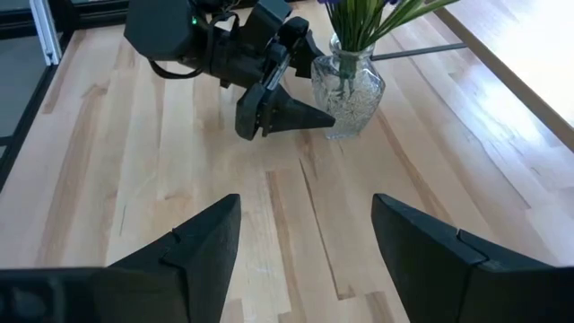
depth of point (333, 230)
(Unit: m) approximately 0.306 meters
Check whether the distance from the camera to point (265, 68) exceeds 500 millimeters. nope
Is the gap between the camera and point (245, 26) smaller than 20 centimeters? nope
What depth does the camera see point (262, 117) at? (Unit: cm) approximately 30.2 centimeters
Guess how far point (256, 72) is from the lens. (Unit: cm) approximately 32.3 centimeters
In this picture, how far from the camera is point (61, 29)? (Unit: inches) approximately 21.8 inches
